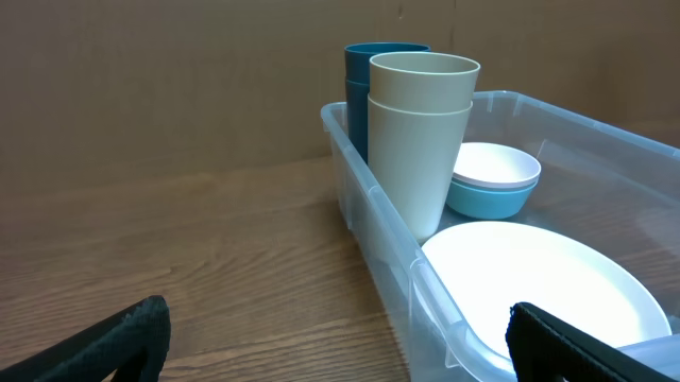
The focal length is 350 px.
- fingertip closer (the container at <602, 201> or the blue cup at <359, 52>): the blue cup
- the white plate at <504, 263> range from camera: 33.2 centimeters
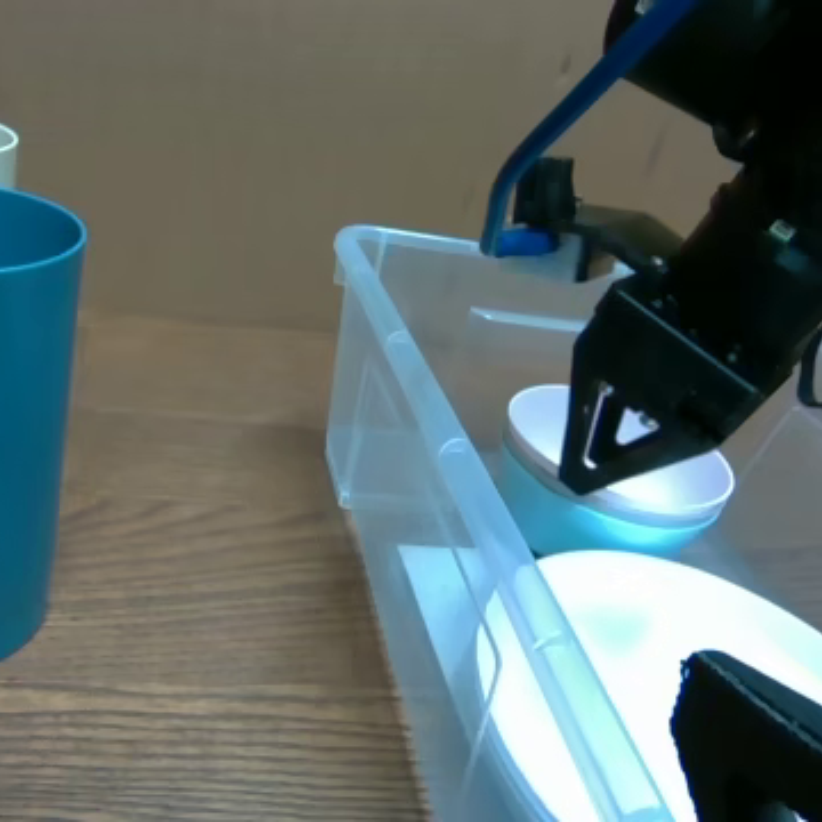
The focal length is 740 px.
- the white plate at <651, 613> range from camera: 34.3 centimeters
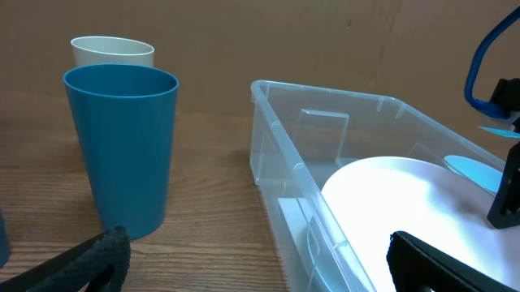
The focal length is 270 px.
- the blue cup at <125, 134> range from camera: 21.2 centimeters
